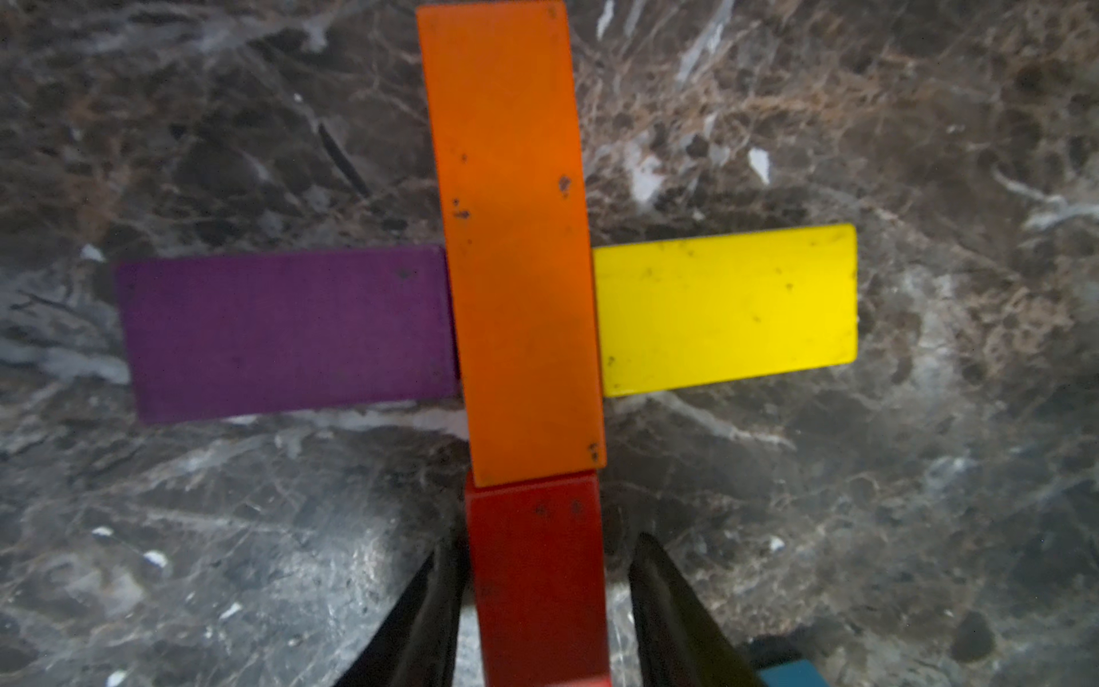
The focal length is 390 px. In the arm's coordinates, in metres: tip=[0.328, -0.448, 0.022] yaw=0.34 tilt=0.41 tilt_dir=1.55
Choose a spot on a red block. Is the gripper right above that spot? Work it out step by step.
Red block: pixel (536, 593)
Going straight down, the gripper lands at: (540, 551)
Offset right in the picture ≈ -0.003 m
Offset up in the picture ≈ -0.001 m
Picture right, in the arm's axes = (cos(yaw), sin(yaw)) = (cos(0.34), sin(0.34)) = (0.943, 0.333)
Picture up, in the arm's axes = (-sin(yaw), cos(yaw)) = (-0.333, 0.943)
Move = offset right × picture right + offset up × picture up = -0.003 × (0.943, 0.333) + (-0.001) × (-0.333, 0.943) = (-0.002, -0.002) m
New position = tip + move = (0.328, -0.448) + (-0.002, -0.002) = (0.326, -0.450) m
Distance to move = √((-0.002)² + (-0.002)²) = 0.003 m
Lined up (within 0.02 m)? 0.003 < 0.02, so yes
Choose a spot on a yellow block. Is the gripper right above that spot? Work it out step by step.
Yellow block: pixel (725, 310)
Going straight down, the gripper lands at: (540, 551)
Offset right in the picture ≈ 0.039 m
Offset up in the picture ≈ 0.056 m
Picture right, in the arm's axes = (cos(yaw), sin(yaw)) = (cos(0.34), sin(0.34)) = (0.943, 0.333)
Picture up, in the arm's axes = (-sin(yaw), cos(yaw)) = (-0.333, 0.943)
Move = offset right × picture right + offset up × picture up = 0.039 × (0.943, 0.333) + 0.056 × (-0.333, 0.943) = (0.018, 0.066) m
New position = tip + move = (0.328, -0.448) + (0.018, 0.066) = (0.346, -0.382) m
Distance to move = √(0.018² + 0.066²) = 0.068 m
Lined up (within 0.02 m)? 0.068 ≥ 0.02, so no
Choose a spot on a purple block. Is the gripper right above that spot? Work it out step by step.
Purple block: pixel (284, 333)
Going straight down, the gripper lands at: (540, 551)
Offset right in the picture ≈ -0.050 m
Offset up in the picture ≈ 0.053 m
Picture right, in the arm's axes = (cos(yaw), sin(yaw)) = (cos(0.34), sin(0.34)) = (0.943, 0.333)
Picture up, in the arm's axes = (-sin(yaw), cos(yaw)) = (-0.333, 0.943)
Move = offset right × picture right + offset up × picture up = -0.050 × (0.943, 0.333) + 0.053 × (-0.333, 0.943) = (-0.065, 0.033) m
New position = tip + move = (0.328, -0.448) + (-0.065, 0.033) = (0.263, -0.415) m
Distance to move = √((-0.065)² + 0.033²) = 0.073 m
Lined up (within 0.02 m)? 0.073 ≥ 0.02, so no
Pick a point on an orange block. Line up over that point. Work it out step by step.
Orange block: pixel (510, 239)
Going straight down, the gripper lands at: (540, 551)
Offset right in the picture ≈ -0.007 m
Offset up in the picture ≈ 0.069 m
Picture right, in the arm's axes = (cos(yaw), sin(yaw)) = (cos(0.34), sin(0.34)) = (0.943, 0.333)
Picture up, in the arm's axes = (-sin(yaw), cos(yaw)) = (-0.333, 0.943)
Move = offset right × picture right + offset up × picture up = -0.007 × (0.943, 0.333) + 0.069 × (-0.333, 0.943) = (-0.030, 0.063) m
New position = tip + move = (0.328, -0.448) + (-0.030, 0.063) = (0.298, -0.385) m
Distance to move = √((-0.030)² + 0.063²) = 0.070 m
Lined up before moving (within 0.02 m)? 0.070 ≥ 0.02, so no
